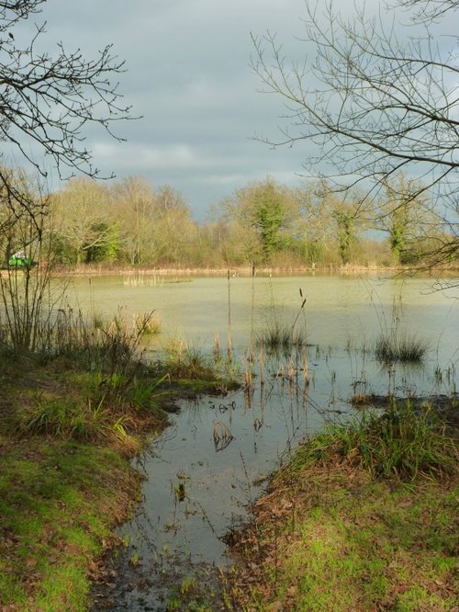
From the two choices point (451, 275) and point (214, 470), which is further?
point (451, 275)

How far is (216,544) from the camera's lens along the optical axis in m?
3.93

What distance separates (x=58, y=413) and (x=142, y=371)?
333 cm

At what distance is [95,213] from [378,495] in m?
37.6

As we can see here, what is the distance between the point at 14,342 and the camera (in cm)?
810

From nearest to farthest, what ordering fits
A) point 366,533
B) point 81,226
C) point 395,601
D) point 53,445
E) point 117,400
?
1. point 395,601
2. point 366,533
3. point 53,445
4. point 117,400
5. point 81,226

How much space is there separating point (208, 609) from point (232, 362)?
24.3 feet

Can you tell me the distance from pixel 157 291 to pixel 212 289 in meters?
2.98

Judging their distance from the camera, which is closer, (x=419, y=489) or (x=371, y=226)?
(x=419, y=489)

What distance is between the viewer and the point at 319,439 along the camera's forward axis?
189 inches

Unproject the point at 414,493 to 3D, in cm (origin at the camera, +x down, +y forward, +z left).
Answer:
(134, 397, -133)

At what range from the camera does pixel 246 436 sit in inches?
251

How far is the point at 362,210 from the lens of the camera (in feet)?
18.2

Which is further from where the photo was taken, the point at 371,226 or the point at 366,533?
the point at 371,226

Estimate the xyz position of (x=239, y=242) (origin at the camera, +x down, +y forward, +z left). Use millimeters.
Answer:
(-5010, 43469, -757)

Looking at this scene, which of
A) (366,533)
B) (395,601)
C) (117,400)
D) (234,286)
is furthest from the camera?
(234,286)

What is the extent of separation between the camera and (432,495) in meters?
3.91

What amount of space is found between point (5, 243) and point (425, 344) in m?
8.52

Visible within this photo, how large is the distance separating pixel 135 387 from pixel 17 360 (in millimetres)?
1870

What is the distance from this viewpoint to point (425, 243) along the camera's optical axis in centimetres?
615

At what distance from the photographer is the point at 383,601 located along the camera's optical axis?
304cm

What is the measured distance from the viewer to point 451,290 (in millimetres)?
21391

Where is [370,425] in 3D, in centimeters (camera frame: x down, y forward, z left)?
(104, 480, -122)
